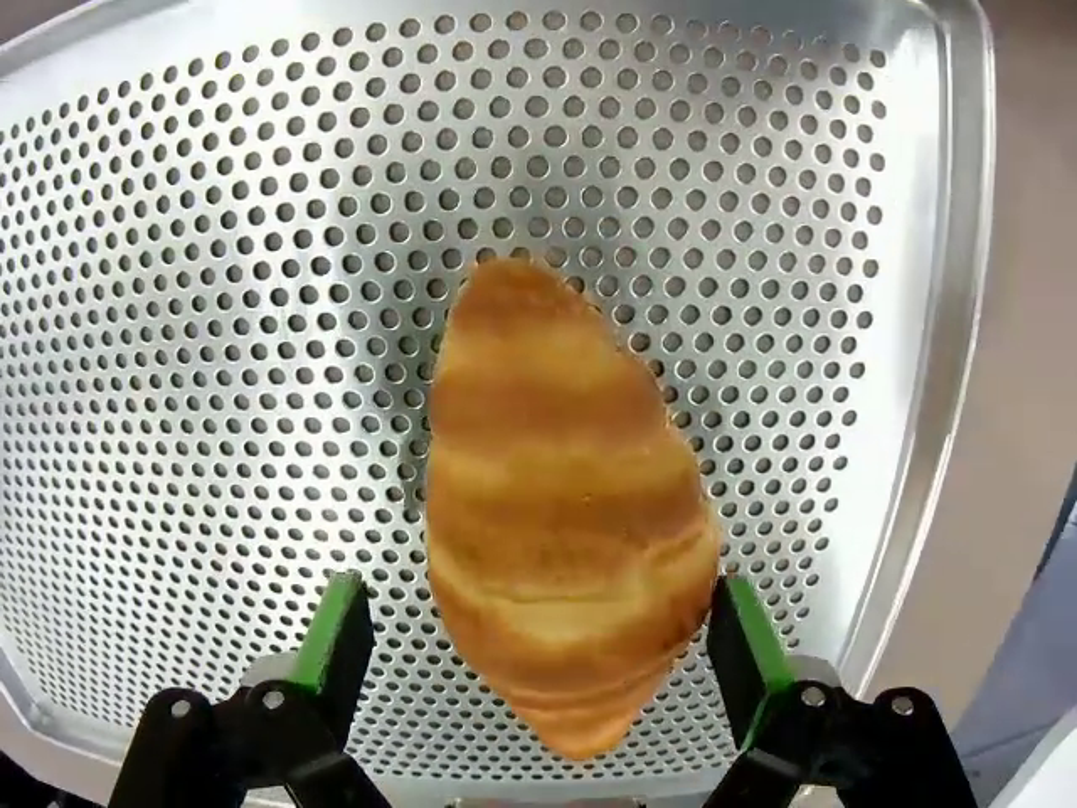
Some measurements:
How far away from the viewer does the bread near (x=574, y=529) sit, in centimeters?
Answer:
11.6 centimeters
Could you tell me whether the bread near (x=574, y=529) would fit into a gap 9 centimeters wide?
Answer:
Yes
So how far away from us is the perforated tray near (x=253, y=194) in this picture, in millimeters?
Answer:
131 millimeters
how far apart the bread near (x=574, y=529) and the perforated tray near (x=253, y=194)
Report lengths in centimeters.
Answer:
10.9 centimeters
